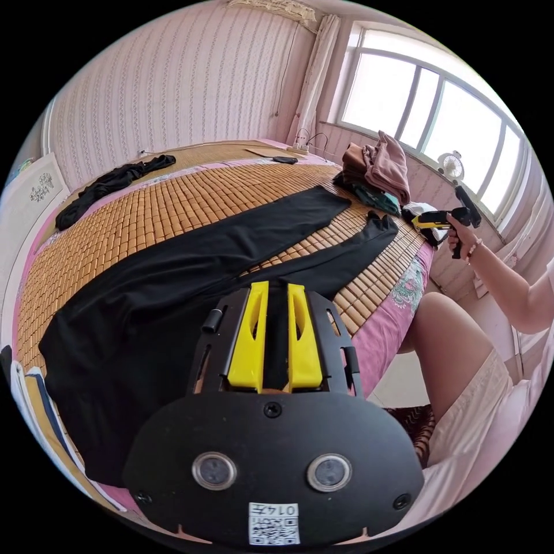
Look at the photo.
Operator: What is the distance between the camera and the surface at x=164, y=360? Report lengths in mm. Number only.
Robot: 175
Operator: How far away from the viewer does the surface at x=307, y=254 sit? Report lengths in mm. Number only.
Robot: 365
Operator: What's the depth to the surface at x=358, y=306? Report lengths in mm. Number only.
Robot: 300
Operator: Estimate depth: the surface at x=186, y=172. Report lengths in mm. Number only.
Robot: 616
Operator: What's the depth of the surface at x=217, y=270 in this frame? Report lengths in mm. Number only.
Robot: 290
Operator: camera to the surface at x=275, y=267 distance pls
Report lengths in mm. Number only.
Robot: 317
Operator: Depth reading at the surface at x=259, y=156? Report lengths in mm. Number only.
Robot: 919
